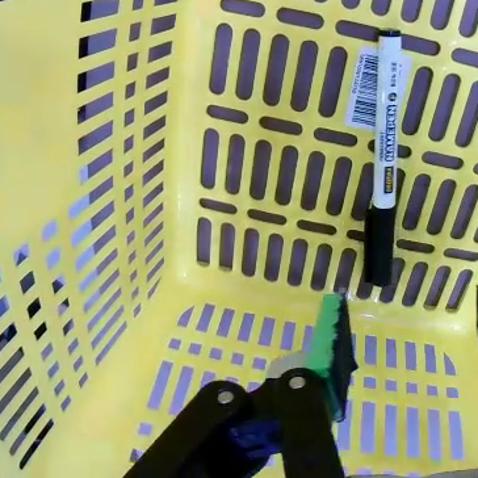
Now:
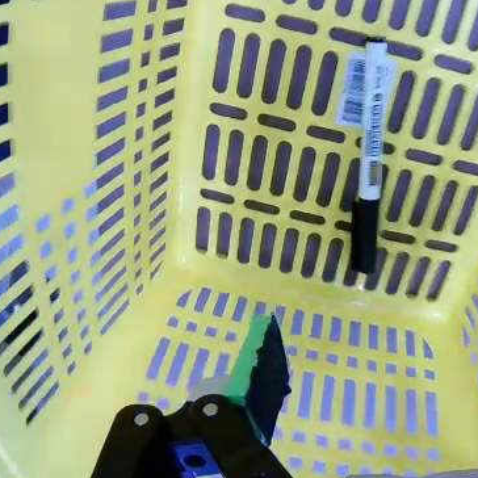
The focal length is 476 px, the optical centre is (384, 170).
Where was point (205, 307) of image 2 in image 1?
[209, 326]
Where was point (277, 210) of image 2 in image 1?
[284, 220]
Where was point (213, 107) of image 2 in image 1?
[210, 110]
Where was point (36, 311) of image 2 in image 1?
[20, 351]
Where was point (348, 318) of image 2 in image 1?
[363, 333]
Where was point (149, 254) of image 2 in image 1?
[145, 271]
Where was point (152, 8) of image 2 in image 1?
[138, 5]
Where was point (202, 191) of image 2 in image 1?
[202, 200]
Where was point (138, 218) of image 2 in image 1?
[132, 235]
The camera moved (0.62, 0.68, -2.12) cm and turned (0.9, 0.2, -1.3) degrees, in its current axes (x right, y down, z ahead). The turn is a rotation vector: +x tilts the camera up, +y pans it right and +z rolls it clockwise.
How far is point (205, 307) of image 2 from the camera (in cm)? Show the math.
Match in image 1: (209, 326)
Lens distortion: too large to triangulate
Estimated depth ≈ 26.8 cm
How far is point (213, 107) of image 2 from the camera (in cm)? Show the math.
Match in image 1: (210, 110)
Lens distortion: too large to triangulate
Estimated depth ≈ 24.7 cm
